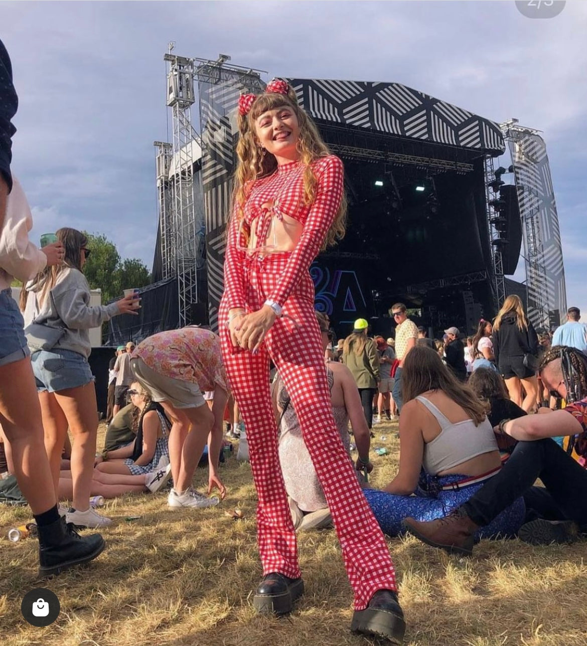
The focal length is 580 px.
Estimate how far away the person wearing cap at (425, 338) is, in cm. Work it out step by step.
Opposite edges: (419, 326), (436, 352)
Physical span ~ 36.1 cm
Apparent span = sqrt((436 - 419)**2 + (352 - 326)**2) = 31 px
Depth = focal length * physical span / apparent span = 580 * 36.1 / 31 = 675.4 cm
